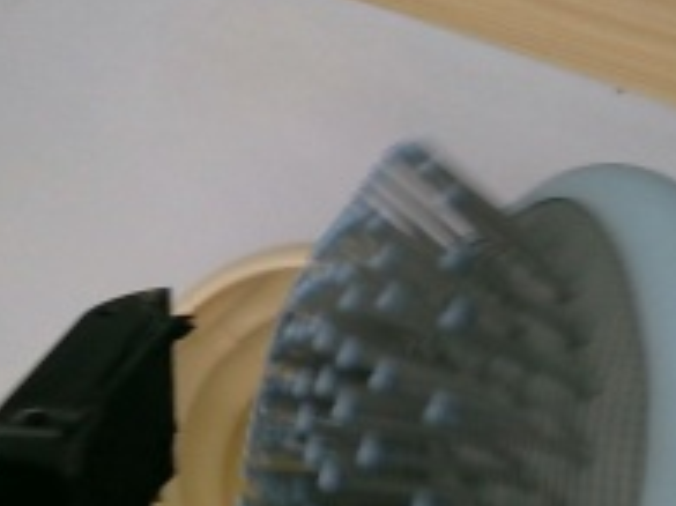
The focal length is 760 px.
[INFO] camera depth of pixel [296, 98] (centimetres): 36
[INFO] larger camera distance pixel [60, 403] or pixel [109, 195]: pixel [109, 195]
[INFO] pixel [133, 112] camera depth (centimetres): 39
